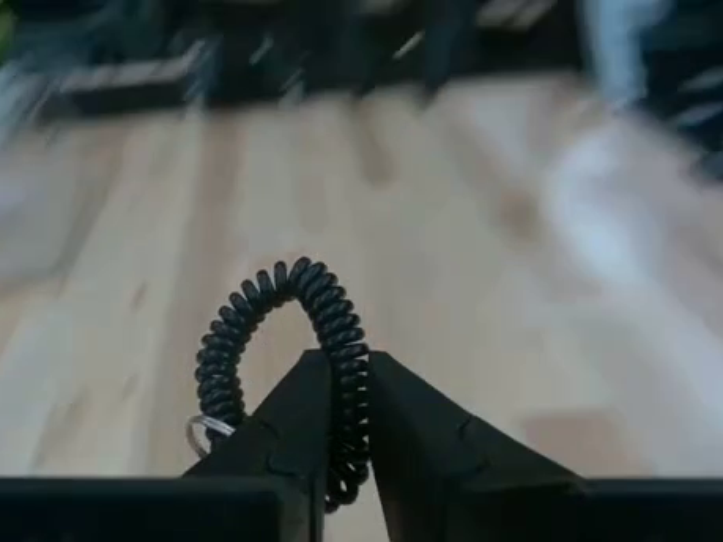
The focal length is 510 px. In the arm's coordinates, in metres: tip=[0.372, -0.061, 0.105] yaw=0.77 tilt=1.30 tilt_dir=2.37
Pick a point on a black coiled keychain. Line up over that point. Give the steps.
Black coiled keychain: at (274, 356)
Going straight down, the gripper lands: below the image
Gap right in the image ≈ -0.039 m
Gap up in the image ≈ 0.121 m
Image right, in the arm's axes = (cos(yaw), sin(yaw)) = (cos(0.77), sin(0.77)) = (0.718, 0.696)
Image up, in the arm's axes = (-sin(yaw), cos(yaw)) = (-0.696, 0.718)
Move = gap right · image right + gap up · image up = -0.039 · (0.718, 0.696) + 0.121 · (-0.696, 0.718) = (-0.112, 0.060) m
Target = tip + move = (0.372, -0.061) + (-0.112, 0.060) = (0.260, -0.001) m
Length of the move = √((-0.112)² + 0.060²) = 0.127 m
Lined up before moving (within 0.02 m)? 0.127 ≥ 0.02, so no
